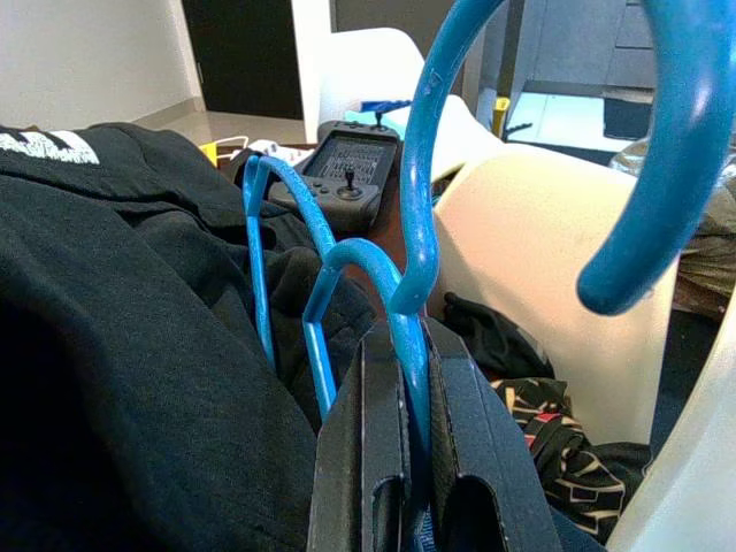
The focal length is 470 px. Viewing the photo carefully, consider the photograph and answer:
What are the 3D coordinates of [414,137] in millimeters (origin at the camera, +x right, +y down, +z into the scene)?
(9, -25, 90)

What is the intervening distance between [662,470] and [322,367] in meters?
0.41

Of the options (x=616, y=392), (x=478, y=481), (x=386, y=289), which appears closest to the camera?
(x=478, y=481)

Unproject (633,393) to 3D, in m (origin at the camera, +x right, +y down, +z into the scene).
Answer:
(0.299, 0.140, 0.524)

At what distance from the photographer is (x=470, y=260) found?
63.6 centimetres

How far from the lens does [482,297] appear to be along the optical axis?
65.5 centimetres

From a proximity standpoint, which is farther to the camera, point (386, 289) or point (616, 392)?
point (616, 392)

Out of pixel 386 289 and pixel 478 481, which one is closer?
pixel 478 481

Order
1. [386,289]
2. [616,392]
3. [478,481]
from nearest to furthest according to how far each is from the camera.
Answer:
1. [478,481]
2. [386,289]
3. [616,392]

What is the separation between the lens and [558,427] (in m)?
0.53

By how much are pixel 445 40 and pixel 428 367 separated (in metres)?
0.06

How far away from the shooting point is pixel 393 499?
6.6 cm

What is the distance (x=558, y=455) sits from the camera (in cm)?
50.6

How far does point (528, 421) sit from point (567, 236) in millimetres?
223

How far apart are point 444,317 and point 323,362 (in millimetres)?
580

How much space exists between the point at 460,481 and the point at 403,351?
0.078 ft

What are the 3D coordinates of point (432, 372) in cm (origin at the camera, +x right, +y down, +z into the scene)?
(1.1, 1.7, 7.8)

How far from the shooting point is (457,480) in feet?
0.21

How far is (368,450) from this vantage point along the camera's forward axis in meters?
0.07

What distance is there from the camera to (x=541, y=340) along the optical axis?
608 mm

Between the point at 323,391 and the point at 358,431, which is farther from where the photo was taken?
the point at 323,391

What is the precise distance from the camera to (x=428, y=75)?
0.08 metres

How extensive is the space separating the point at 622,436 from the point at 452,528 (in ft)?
1.82
